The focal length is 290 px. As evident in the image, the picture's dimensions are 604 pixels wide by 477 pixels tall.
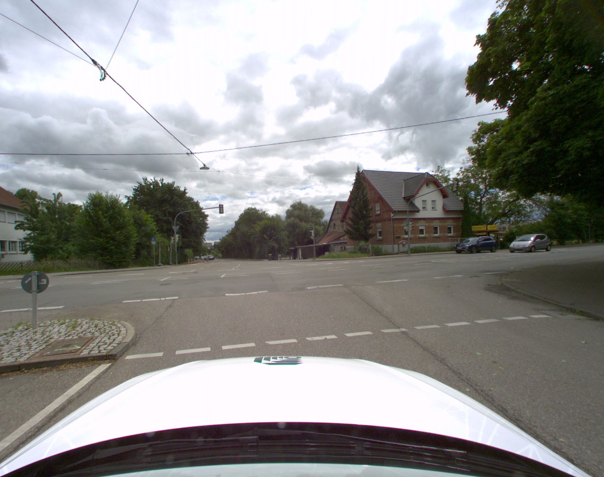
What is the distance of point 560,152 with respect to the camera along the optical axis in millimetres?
9257

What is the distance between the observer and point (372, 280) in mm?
12066

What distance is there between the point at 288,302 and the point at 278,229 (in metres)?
41.6

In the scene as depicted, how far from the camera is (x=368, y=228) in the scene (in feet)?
112

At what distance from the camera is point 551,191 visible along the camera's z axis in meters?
13.6

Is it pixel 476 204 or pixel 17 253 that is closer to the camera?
pixel 17 253

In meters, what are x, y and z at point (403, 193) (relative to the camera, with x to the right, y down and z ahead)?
(11.87, -5.23, 36.10)

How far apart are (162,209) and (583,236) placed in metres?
61.9

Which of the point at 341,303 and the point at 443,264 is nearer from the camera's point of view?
the point at 341,303

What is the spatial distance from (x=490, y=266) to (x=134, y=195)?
158 ft

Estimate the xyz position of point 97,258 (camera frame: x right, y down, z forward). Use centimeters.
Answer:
(-1843, 174, 2412)

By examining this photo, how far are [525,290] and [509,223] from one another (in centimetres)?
4691

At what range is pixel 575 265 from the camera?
573 inches

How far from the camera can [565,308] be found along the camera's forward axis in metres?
7.04

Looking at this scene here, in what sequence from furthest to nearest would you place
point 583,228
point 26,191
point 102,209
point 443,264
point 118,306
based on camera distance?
point 26,191
point 583,228
point 102,209
point 443,264
point 118,306

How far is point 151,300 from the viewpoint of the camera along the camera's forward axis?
27.9 ft

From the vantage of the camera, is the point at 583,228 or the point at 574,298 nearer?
the point at 574,298

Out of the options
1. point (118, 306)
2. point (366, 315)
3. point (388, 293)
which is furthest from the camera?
point (388, 293)

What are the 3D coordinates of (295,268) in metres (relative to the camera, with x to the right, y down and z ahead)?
(-0.53, 1.89, 18.21)

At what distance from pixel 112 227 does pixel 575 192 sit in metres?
31.3

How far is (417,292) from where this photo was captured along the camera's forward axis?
29.9ft

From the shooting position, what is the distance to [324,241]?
57.0 m

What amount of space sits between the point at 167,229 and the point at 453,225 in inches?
1678
